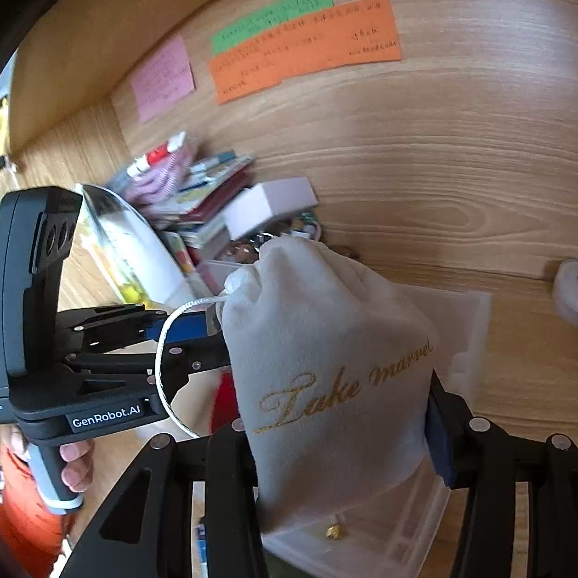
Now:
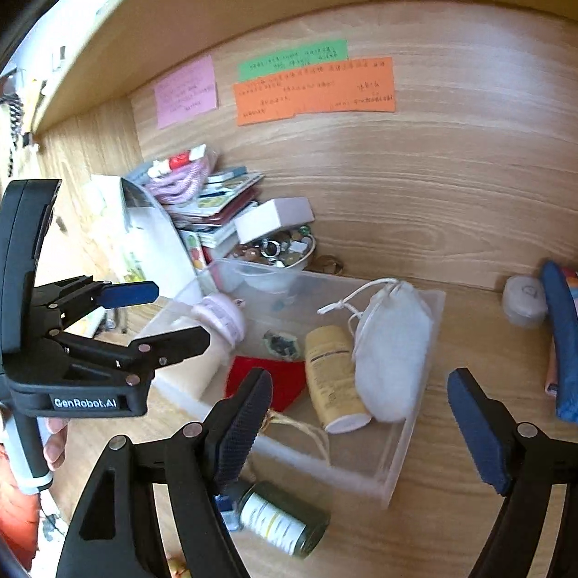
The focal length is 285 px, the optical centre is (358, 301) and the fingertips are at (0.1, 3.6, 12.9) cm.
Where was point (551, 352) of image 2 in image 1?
out of view
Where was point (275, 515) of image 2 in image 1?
out of view
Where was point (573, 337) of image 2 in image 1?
out of view
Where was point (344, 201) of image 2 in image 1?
[353, 176]
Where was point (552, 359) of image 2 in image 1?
out of view
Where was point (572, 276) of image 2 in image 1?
out of view
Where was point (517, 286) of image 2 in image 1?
[571, 274]
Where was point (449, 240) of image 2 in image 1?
[485, 218]
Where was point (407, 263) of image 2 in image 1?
[437, 248]
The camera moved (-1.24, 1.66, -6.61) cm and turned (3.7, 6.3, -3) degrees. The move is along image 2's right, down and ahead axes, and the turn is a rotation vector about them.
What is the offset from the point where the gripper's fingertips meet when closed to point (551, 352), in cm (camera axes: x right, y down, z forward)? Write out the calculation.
In image 1: out of view, so can't triangulate
Depth ≈ 24.5 cm
Right of the camera ≈ 20.2 cm
Down from the camera ≈ 5.4 cm
Offset = (right, down, depth) - fingertips = (20.2, 5.4, 24.5) - (0.1, 3.6, 12.9) = (20.1, 1.8, 11.6) cm
Between the fingers? no
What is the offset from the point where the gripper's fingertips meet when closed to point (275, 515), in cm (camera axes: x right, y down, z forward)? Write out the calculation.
In image 1: out of view, so can't triangulate
Depth ≈ 13.2 cm
Right of the camera ≈ -5.1 cm
Down from the camera ≈ 13.1 cm
Offset = (right, down, depth) - fingertips = (-5.1, 13.1, 13.2) - (0.1, 3.6, 12.9) = (-5.2, 9.5, 0.3) cm
Between the fingers? no
